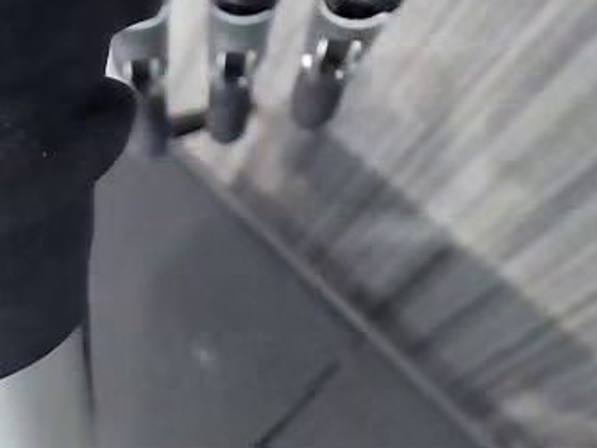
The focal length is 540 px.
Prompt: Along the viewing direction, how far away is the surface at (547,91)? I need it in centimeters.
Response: around 56.3 centimeters

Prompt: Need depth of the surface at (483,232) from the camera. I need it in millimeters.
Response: around 650 millimeters

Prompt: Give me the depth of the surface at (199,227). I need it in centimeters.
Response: around 48.4 centimeters

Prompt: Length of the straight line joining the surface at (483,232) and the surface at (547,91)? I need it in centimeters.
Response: around 16.4 centimeters

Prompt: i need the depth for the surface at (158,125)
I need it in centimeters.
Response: around 14.1 centimeters

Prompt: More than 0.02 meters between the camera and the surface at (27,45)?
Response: yep

